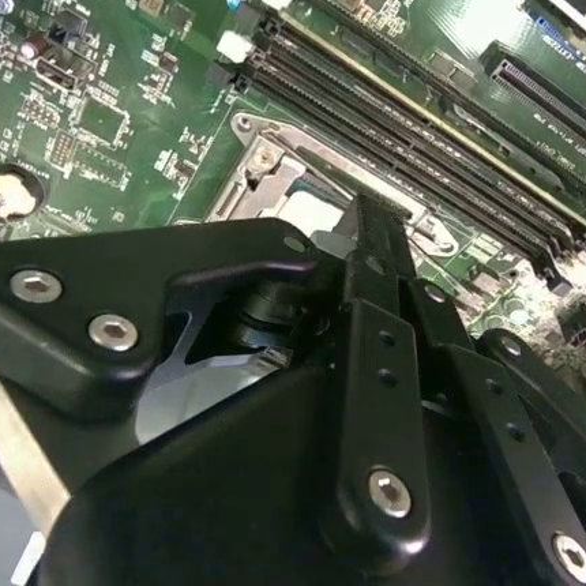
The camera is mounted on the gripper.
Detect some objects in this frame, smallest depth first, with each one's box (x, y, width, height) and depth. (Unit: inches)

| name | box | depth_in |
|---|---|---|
| black memory slot | [251, 67, 298, 195] | 7.2 |
| black memory slot | [270, 38, 304, 218] | 7.4 |
| black memory slot | [262, 56, 287, 191] | 7.9 |

